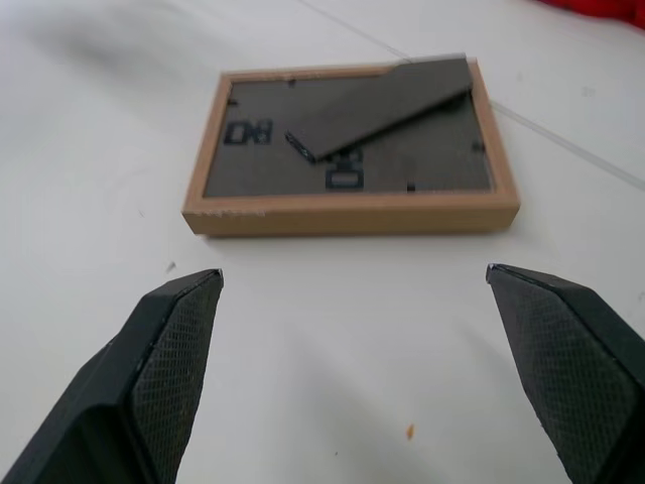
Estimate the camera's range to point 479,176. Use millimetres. 196 mm.
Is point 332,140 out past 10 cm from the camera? Yes.
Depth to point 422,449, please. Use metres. 0.149 m.
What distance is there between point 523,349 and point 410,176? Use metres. 0.127 m.
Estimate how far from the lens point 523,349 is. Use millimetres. 86 mm.
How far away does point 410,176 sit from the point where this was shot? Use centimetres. 19.9 cm.
